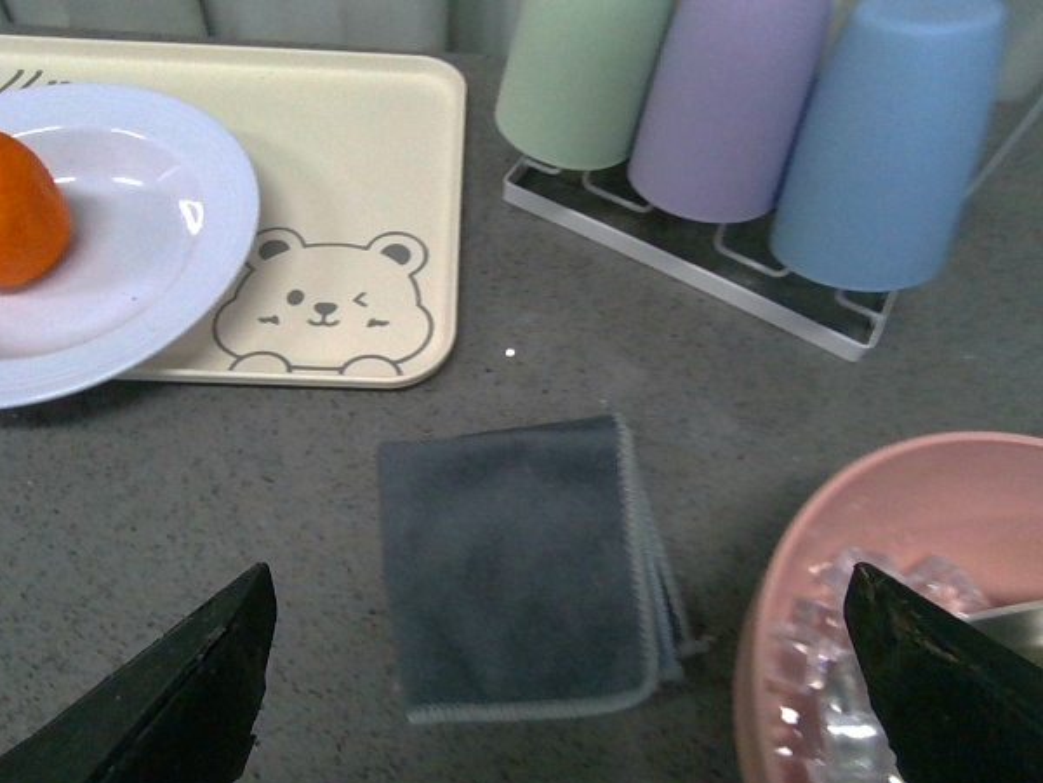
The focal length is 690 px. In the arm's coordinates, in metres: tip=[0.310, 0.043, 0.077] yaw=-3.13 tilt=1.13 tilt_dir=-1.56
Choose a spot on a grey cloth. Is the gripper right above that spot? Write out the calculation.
Grey cloth: at (539, 608)
Where the gripper would land: (494, 778)
Error right in the image ≈ 0.019 m
Error up in the image ≈ 0.063 m
Image right, in the arm's axes = (cos(yaw), sin(yaw)) = (cos(-3.13), sin(-3.13)) = (-1.000, -0.012)
Image up, in the arm's axes = (-sin(yaw), cos(yaw)) = (0.012, -1.000)
Move = error right × image right + error up × image up = 0.019 × (-1.000, -0.012) + 0.063 × (0.012, -1.000) = (-0.018, -0.063) m
Goal = tip + move = (0.310, 0.043) + (-0.018, -0.063) = (0.292, -0.020) m
Length of the move = √((-0.018)² + (-0.063)²) = 0.066 m
Lined up (within 0.02 m)? 0.066 ≥ 0.02, so no
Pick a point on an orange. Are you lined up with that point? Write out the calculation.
Orange: at (2, 225)
Where the gripper would land: (494, 778)
Error right in the image ≈ -0.236 m
Error up in the image ≈ 0.221 m
Image right, in the arm's axes = (cos(yaw), sin(yaw)) = (cos(-3.13), sin(-3.13)) = (-1.000, -0.012)
Image up, in the arm's axes = (-sin(yaw), cos(yaw)) = (0.012, -1.000)
Move = error right × image right + error up × image up = -0.236 × (-1.000, -0.012) + 0.221 × (0.012, -1.000) = (0.239, -0.218) m
Goal = tip + move = (0.310, 0.043) + (0.239, -0.218) = (0.549, -0.175) m
Length of the move = √(0.239² + (-0.218)²) = 0.323 m
Lined up (within 0.02 m)? 0.323 ≥ 0.02, so no
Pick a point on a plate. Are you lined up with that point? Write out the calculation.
Plate: at (160, 187)
Where the gripper would land: (494, 778)
Error right in the image ≈ -0.201 m
Error up in the image ≈ 0.308 m
Image right, in the arm's axes = (cos(yaw), sin(yaw)) = (cos(-3.13), sin(-3.13)) = (-1.000, -0.012)
Image up, in the arm's axes = (-sin(yaw), cos(yaw)) = (0.012, -1.000)
Move = error right × image right + error up × image up = -0.201 × (-1.000, -0.012) + 0.308 × (0.012, -1.000) = (0.205, -0.306) m
Goal = tip + move = (0.310, 0.043) + (0.205, -0.306) = (0.515, -0.263) m
Length of the move = √(0.205² + (-0.306)²) = 0.368 m
Lined up (within 0.02 m)? 0.368 ≥ 0.02, so no
